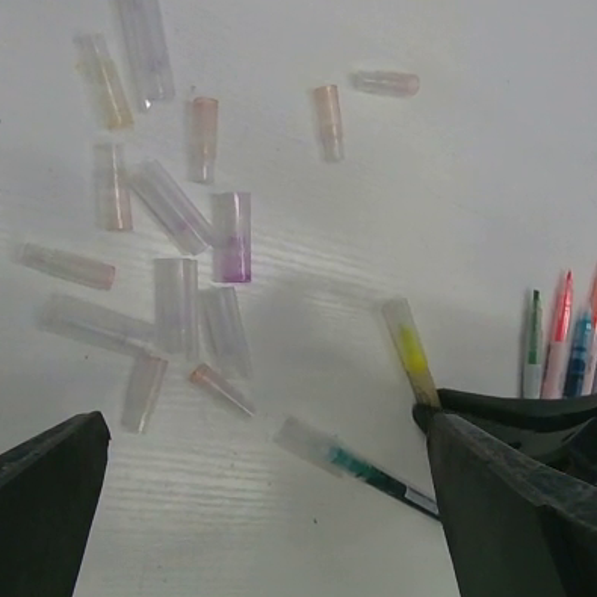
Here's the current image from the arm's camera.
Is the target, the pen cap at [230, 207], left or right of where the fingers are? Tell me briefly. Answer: Confirmed: left.
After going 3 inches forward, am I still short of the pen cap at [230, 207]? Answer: yes
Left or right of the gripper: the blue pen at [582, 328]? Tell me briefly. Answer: Should be right.
